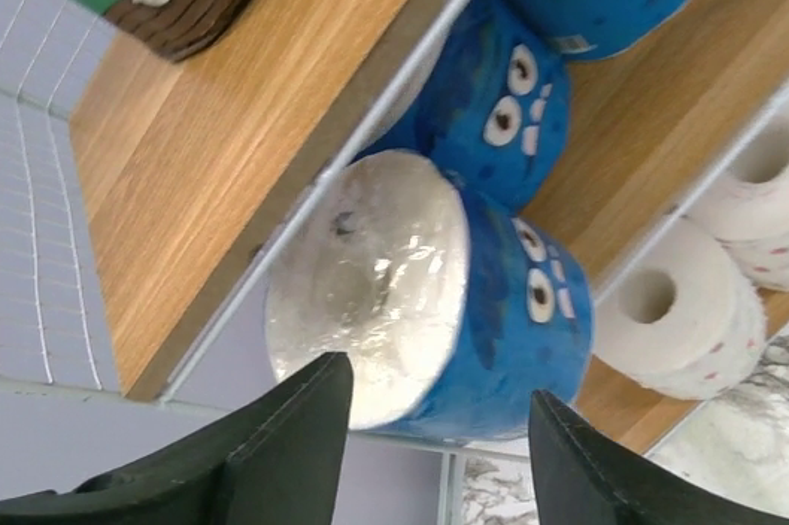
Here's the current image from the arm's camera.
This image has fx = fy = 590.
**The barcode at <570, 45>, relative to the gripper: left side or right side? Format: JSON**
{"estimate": "right"}

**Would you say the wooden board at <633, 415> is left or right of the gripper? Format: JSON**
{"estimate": "right"}

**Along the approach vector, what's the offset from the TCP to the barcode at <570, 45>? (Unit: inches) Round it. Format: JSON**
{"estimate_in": 8}

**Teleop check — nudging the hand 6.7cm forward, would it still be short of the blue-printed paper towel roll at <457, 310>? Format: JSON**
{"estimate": false}

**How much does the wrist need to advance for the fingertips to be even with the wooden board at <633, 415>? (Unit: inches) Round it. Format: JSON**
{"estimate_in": 7}

